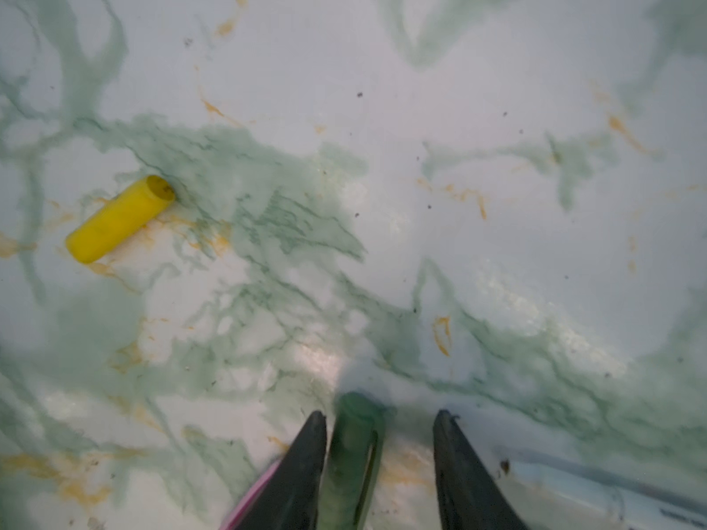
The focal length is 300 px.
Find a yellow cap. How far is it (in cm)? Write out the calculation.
Location: (145, 199)
Opposite edges: (72, 254), (167, 182)
Size in pixels = √((167 - 72)² + (254 - 182)²) = 119 px
Actual size ≈ 4.4 cm
Distance = focal length × actual size / size in pixels = 300 × 4.4 / 119 = 11.1 cm
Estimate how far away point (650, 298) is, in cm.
8.3
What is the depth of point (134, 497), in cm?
12.8
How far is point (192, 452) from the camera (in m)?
0.120
